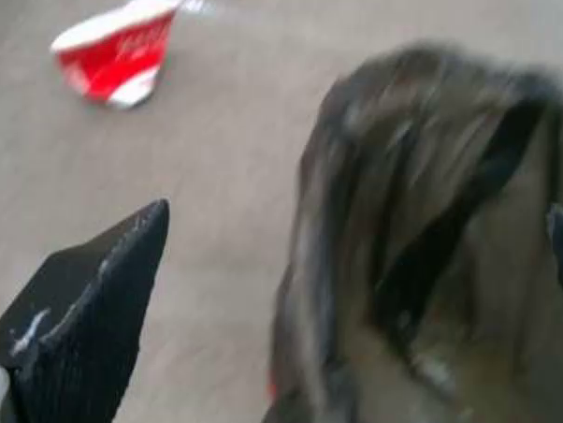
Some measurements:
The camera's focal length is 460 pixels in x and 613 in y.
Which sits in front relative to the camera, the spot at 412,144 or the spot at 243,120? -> The spot at 412,144.
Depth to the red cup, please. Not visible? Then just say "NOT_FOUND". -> Approximately 57.4 centimetres.
